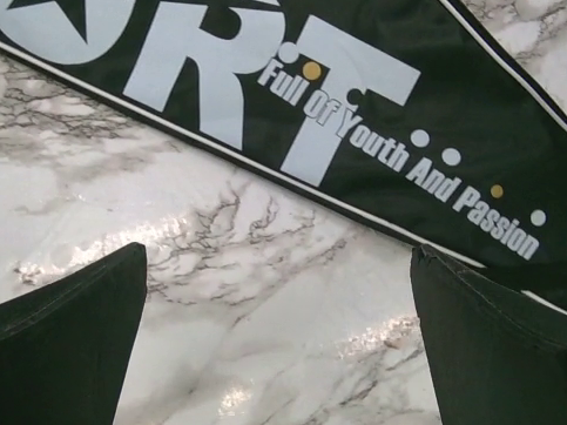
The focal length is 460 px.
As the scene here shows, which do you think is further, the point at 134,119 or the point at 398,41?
the point at 134,119

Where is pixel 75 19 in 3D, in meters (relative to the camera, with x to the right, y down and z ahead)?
(-0.132, -0.122, 0.289)

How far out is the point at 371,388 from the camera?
1.066 feet

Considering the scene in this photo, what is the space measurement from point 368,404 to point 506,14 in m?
0.34

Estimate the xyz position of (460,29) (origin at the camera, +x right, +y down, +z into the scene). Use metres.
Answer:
(0.115, -0.119, 0.290)

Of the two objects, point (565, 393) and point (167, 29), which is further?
point (167, 29)

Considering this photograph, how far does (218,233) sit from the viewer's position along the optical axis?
31.9 cm

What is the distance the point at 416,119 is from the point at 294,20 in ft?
0.34

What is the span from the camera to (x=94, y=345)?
113mm

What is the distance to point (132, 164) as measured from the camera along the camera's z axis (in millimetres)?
315

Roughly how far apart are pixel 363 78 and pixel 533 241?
0.16 m

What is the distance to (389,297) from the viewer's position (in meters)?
0.33

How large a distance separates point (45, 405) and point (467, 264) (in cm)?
28.3

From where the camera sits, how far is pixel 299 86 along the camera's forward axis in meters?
0.30

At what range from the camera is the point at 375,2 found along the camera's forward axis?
0.28 meters

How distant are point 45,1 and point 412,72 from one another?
0.24 m

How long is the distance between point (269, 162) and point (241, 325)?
4.40 inches

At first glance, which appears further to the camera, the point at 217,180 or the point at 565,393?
the point at 217,180

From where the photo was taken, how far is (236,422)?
0.31m

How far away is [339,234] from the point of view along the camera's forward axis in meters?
0.33

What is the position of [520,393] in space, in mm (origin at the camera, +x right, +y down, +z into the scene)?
(40, 31, 77)
